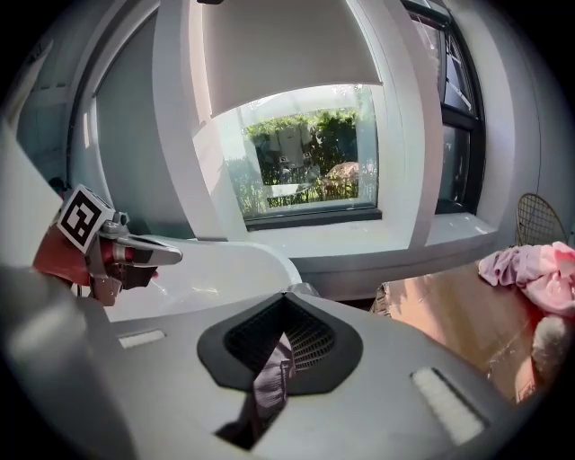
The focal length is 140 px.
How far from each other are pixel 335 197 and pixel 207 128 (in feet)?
2.552

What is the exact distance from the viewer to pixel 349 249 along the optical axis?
0.543m

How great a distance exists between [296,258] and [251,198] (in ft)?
1.798

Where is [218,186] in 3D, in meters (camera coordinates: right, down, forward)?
(-0.314, -0.190, 0.583)

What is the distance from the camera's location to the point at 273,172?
2.571 ft

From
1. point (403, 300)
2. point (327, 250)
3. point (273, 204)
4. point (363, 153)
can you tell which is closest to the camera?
point (403, 300)

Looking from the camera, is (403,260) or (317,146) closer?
(403,260)

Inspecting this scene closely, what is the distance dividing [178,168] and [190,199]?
0.149 m

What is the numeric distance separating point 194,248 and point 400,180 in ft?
3.301

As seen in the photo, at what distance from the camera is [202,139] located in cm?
46.5

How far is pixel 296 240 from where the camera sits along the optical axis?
687mm

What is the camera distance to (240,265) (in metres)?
0.564

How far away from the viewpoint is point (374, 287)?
0.580 metres

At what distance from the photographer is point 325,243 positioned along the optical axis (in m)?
0.621

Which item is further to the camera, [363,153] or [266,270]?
[363,153]

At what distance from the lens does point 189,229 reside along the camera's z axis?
0.832m

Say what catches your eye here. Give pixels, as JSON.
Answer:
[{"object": "wire basket", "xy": [539, 219]}, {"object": "window", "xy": [309, 152]}]

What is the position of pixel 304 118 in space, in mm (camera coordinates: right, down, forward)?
(97, -582, 605)
